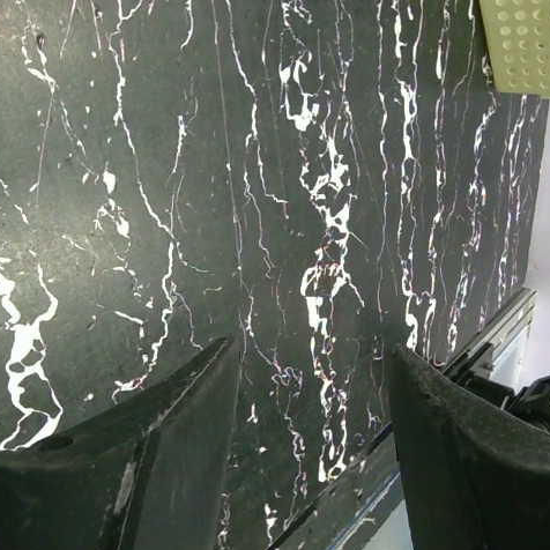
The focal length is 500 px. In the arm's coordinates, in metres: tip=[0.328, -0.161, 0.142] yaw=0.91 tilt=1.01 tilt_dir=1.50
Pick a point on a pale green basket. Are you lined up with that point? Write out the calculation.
Pale green basket: at (532, 25)
Where the gripper would land if it went straight down: (88, 262)
Error right in the image ≈ 0.404 m
Error up in the image ≈ 0.122 m
Image right, in the arm's axes = (cos(yaw), sin(yaw)) = (cos(0.91), sin(0.91)) = (0.614, 0.790)
Image up, in the arm's axes = (-sin(yaw), cos(yaw)) = (-0.790, 0.614)
Move = error right × image right + error up × image up = 0.404 × (0.614, 0.790) + 0.122 × (-0.790, 0.614) = (0.152, 0.394) m
New position = tip + move = (0.328, -0.161) + (0.152, 0.394) = (0.480, 0.233) m
Length of the move = √(0.152² + 0.394²) = 0.422 m
Lined up (within 0.02 m)? 0.422 ≥ 0.02, so no
